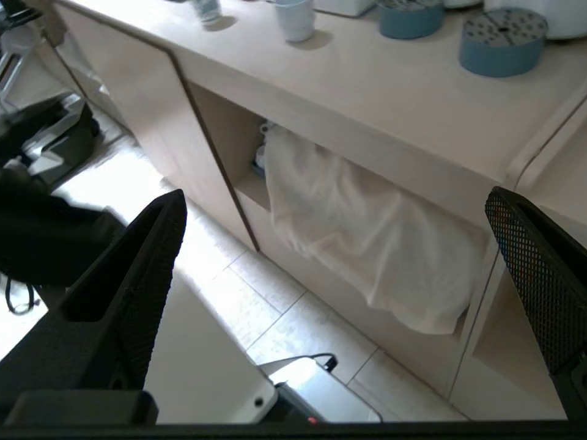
> Distance from the spot at pixel (333, 102) to the tiled floor at (280, 317)?
A) 964 mm
B) 597 mm
C) 2509 mm
D) 1555 mm
A
> Distance from the spot at pixel (221, 127) to the spot at pixel (561, 39)?
A) 831 mm
B) 1290 mm
C) 2002 mm
D) 536 mm
A
> Distance from the spot at pixel (304, 199) to the spot at pixel (191, 78)?
A) 425 mm
B) 1127 mm
C) 1835 mm
D) 692 mm
A
> Distance from the spot at pixel (550, 169) to the spot at pixel (264, 283)?
A) 4695 mm
B) 1191 mm
C) 2365 mm
B
> Give me the depth of the spot at pixel (191, 78).
A) 970 mm
B) 135 mm
C) 260 mm
D) 502 mm
A
> Quick one: depth of the tiled floor at (280, 317)?
A) 1430 mm
B) 2831 mm
A
> Compare the depth of the spot at pixel (264, 283) and the spot at pixel (333, 102); which is closer to the camera?
A) the spot at pixel (264, 283)
B) the spot at pixel (333, 102)
B
